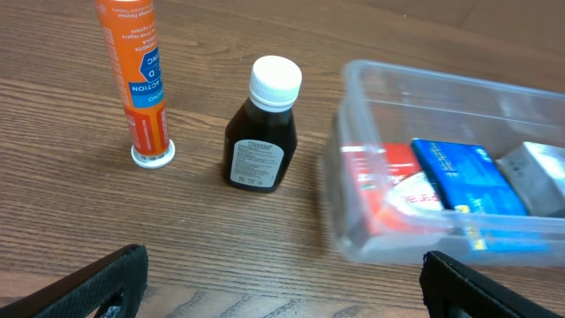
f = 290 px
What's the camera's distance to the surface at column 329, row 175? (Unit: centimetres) The camera is 27 cm from the surface at column 329, row 175.
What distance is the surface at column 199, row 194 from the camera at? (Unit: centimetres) It's roughly 23 cm from the lens.
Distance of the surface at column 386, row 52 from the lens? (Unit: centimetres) About 44 cm.
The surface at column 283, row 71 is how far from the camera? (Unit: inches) It's roughly 6 in from the lens.
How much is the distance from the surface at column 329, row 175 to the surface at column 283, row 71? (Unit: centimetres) It comes to 13 cm.
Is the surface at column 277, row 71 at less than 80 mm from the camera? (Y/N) N
